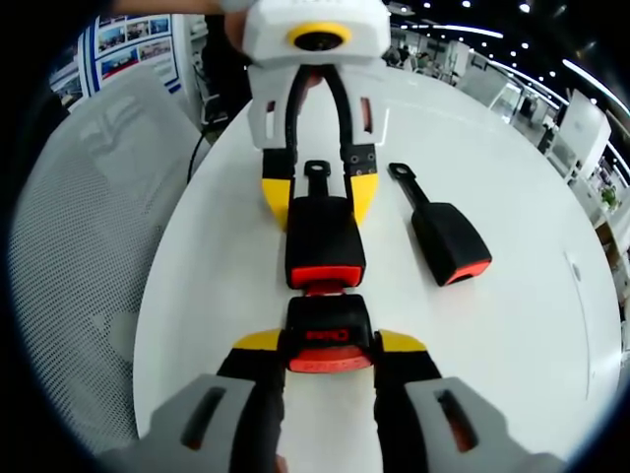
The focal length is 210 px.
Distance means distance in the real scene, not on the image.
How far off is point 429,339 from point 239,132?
0.360 metres

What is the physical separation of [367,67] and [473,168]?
0.263 meters

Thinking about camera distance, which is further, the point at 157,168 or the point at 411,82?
the point at 411,82

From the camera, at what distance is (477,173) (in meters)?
0.247

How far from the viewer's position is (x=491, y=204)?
207 mm

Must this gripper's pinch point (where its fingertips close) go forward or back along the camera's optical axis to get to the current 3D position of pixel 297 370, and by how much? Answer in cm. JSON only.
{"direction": "back", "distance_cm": 3.4}

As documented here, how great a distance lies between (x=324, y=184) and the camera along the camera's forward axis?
197mm

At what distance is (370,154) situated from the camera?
0.449 feet

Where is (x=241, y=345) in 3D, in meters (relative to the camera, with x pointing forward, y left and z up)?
(0.084, 0.038, -0.049)

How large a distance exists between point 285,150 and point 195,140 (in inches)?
8.42

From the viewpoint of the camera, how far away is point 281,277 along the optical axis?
149 millimetres

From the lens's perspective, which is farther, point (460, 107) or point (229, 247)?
point (460, 107)

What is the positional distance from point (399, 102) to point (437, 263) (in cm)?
46.3

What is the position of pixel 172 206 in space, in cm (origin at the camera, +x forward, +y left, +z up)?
(20.9, 18.5, 4.3)

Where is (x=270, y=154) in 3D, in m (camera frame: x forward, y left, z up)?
(0.132, 0.036, 0.060)

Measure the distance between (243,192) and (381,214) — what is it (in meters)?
0.138

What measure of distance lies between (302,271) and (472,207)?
21.4cm

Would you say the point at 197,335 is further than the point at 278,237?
No

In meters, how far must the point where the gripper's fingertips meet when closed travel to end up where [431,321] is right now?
0.076

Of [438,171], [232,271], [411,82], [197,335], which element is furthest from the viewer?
[411,82]

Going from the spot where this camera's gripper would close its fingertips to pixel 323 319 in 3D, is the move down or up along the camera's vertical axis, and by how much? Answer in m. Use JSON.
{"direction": "up", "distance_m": 0.021}

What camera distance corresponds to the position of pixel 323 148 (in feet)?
0.821

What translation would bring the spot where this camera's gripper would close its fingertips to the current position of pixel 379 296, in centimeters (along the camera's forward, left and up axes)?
(1.6, -3.7, 2.3)

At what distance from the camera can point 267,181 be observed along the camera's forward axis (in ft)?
0.464

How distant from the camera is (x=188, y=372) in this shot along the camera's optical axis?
10.2cm

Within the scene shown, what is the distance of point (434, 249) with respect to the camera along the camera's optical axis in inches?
5.68

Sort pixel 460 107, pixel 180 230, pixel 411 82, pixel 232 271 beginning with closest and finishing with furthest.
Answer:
1. pixel 232 271
2. pixel 180 230
3. pixel 460 107
4. pixel 411 82
